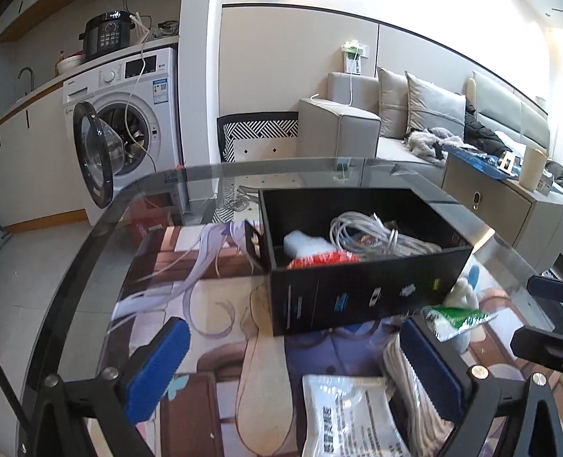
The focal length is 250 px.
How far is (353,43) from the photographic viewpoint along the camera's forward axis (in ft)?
4.08

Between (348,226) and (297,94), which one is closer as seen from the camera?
(348,226)

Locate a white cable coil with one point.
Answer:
(378, 231)

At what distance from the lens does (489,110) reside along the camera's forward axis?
55.12 inches

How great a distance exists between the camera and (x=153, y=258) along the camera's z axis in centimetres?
26.9

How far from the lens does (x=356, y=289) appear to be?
16.9cm

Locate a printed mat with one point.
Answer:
(216, 341)

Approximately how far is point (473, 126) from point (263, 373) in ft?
6.22

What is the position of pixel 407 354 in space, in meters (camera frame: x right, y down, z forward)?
(0.057, 0.057, 0.093)

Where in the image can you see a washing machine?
(126, 137)

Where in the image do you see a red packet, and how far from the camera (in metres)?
(321, 258), 0.170 metres

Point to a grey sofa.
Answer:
(343, 119)

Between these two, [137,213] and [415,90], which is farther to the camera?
[415,90]

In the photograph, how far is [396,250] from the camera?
0.21 metres

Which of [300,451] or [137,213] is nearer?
[300,451]

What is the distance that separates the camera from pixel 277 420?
0.429ft

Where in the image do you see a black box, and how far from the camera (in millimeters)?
[362,297], 176 millimeters

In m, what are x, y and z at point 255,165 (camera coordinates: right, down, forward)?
(-0.061, -0.144, 0.560)

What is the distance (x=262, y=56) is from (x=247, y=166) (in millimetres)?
1215

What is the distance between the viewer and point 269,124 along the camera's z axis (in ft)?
5.11

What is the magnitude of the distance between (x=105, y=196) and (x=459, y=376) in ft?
3.52

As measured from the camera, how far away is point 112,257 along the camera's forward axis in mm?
272

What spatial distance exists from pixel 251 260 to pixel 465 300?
0.22 metres
